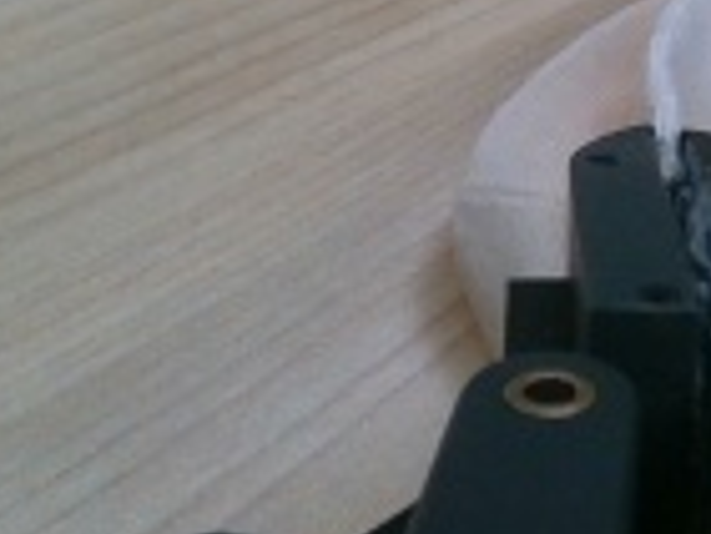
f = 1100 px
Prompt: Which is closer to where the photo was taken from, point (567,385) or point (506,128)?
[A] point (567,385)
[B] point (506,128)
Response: [A] point (567,385)

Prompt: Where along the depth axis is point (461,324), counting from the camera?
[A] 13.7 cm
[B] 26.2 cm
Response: [A] 13.7 cm

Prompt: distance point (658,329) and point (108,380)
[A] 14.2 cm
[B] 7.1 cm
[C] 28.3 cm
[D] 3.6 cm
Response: [B] 7.1 cm

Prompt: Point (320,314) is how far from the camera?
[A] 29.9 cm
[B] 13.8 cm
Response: [B] 13.8 cm

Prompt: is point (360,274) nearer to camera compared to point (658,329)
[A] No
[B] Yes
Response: [A] No

